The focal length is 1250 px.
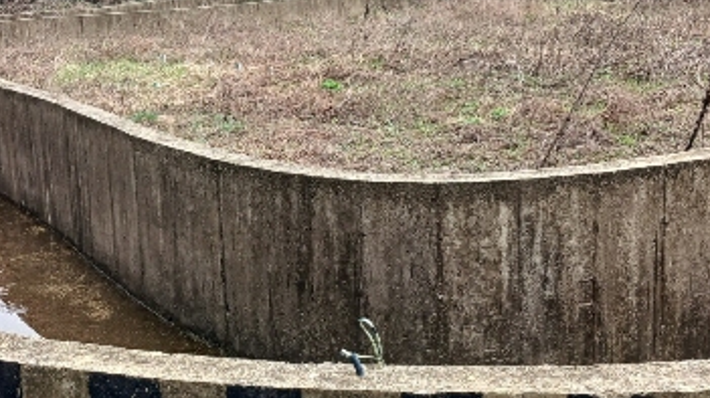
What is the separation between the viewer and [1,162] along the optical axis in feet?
40.6

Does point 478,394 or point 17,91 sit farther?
point 17,91

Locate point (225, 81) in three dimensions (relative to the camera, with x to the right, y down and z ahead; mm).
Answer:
(-1499, -1359, 14425)

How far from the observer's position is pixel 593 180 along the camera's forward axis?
743 centimetres

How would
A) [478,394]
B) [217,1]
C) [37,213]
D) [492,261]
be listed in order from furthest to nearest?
[217,1]
[37,213]
[492,261]
[478,394]

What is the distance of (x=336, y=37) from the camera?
19.1 meters

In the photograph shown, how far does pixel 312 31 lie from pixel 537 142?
36.6 feet

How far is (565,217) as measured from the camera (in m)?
7.45

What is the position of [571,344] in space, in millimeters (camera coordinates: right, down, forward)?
(1288, 867, 7548)

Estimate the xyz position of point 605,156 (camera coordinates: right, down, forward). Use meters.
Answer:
(1.91, -0.33, 9.65)

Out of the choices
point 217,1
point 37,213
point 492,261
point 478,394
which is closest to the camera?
point 478,394

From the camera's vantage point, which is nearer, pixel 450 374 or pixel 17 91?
pixel 450 374

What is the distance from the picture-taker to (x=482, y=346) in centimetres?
750

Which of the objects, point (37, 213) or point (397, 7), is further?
point (397, 7)

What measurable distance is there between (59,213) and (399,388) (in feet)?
24.3

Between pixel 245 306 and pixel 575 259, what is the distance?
211 cm

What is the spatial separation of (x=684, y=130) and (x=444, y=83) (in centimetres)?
386

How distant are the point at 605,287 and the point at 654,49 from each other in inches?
319

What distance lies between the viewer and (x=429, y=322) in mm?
7487

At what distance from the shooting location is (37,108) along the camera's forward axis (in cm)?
1124

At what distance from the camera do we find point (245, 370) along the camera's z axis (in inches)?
164

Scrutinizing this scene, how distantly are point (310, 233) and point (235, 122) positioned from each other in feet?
14.0

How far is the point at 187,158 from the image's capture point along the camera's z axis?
8.39 metres
